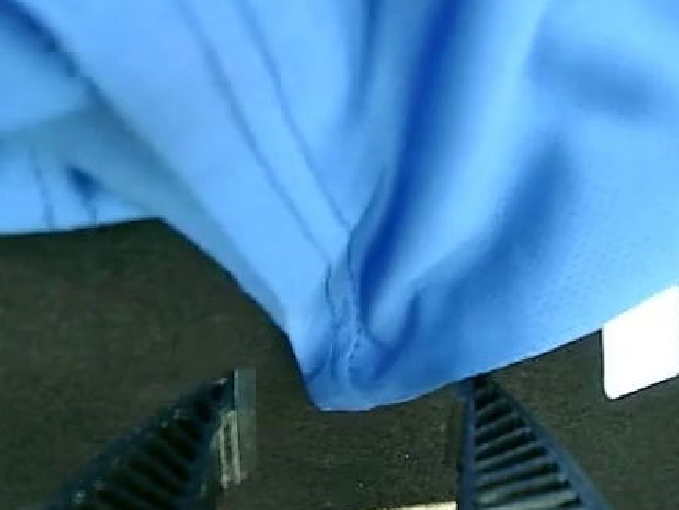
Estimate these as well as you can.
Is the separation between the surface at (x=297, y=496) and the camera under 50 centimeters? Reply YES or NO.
YES

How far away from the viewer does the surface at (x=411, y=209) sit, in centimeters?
about 14.5 centimeters

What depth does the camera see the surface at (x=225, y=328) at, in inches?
about 6.7 inches

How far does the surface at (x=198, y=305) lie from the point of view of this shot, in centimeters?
about 16.5 centimeters

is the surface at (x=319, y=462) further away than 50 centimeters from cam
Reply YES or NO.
NO

